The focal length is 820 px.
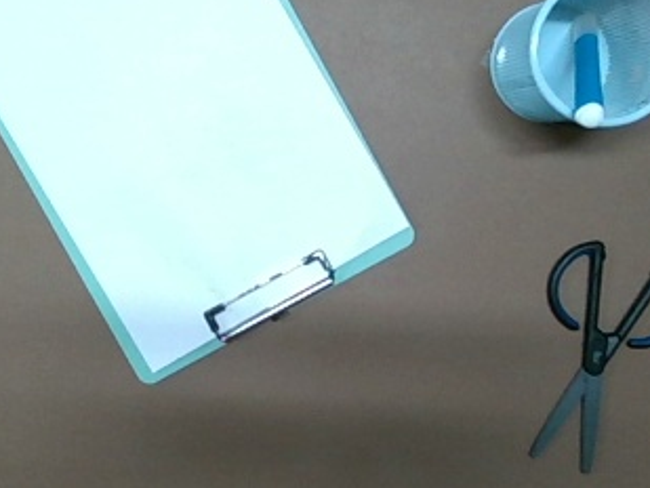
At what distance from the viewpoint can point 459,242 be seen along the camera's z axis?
58.0 centimetres

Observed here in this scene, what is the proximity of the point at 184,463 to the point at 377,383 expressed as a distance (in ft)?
0.497

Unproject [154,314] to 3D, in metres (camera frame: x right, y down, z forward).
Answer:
(-0.121, 0.050, 0.572)

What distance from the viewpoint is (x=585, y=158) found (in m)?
0.578

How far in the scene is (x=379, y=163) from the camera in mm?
572

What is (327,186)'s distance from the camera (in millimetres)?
569

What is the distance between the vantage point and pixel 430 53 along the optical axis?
566 mm

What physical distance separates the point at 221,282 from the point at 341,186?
0.354 feet

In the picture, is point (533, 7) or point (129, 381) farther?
point (129, 381)

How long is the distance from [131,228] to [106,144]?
6.2 centimetres

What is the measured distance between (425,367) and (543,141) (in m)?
0.177

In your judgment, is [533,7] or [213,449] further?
[213,449]

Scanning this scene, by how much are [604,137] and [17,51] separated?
412 millimetres

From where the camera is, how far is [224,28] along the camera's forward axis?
0.555m

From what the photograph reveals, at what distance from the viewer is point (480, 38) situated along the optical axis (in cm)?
56.7

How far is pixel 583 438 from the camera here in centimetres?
59.4

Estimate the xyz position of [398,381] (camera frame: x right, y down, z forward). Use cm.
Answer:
(5.1, 9.8, 58.7)

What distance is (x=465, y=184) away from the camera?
576 mm

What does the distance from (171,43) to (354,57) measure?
12.7 cm

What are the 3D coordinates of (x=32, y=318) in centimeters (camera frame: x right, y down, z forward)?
(-21.1, 5.4, 57.1)
